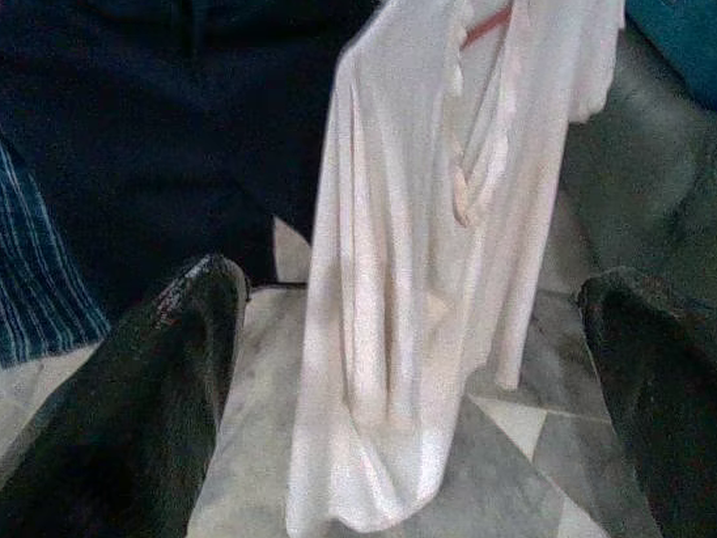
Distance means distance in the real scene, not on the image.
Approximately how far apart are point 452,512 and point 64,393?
2.724 feet

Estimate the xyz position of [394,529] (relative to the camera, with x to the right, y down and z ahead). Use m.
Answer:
(0.053, 0.381, 0.773)

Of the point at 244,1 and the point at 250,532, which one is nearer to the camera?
the point at 244,1

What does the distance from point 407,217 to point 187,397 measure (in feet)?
0.95

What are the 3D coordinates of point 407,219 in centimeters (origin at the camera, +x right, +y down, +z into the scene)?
(3.3, -3.3, 35.4)

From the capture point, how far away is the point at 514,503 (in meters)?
0.81

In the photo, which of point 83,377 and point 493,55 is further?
point 493,55

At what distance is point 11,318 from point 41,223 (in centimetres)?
9.3

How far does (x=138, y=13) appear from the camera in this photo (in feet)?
1.11

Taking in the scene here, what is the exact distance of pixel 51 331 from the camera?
50.5 centimetres

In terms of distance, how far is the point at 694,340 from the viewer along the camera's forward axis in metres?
0.07

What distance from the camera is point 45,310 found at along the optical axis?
1.612ft

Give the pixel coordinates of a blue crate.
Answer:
[696,17]

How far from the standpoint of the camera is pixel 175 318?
7.4 centimetres

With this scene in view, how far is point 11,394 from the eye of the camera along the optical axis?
93.1 cm

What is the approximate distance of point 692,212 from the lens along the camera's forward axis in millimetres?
817

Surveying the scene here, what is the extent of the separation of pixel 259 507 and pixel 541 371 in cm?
55.2

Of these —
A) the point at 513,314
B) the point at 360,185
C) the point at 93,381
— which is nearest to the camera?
the point at 93,381
